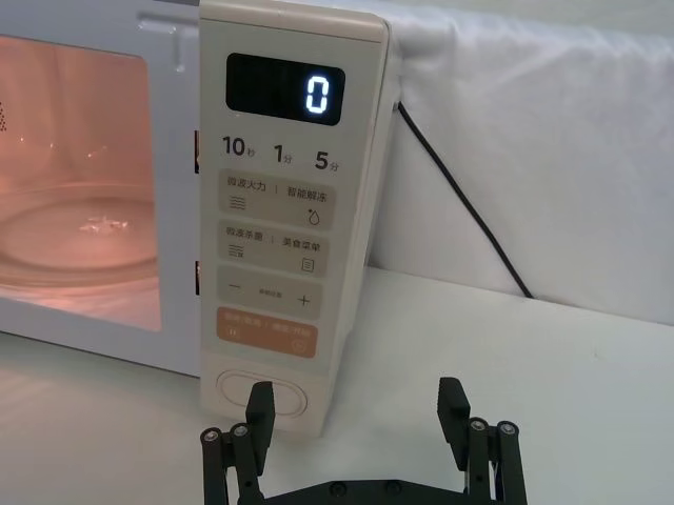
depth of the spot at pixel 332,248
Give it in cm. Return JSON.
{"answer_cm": 21.9}

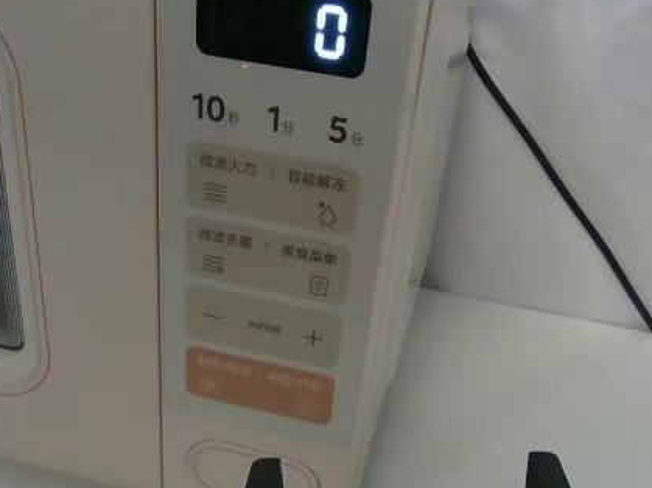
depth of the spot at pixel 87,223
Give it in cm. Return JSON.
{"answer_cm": 23.9}

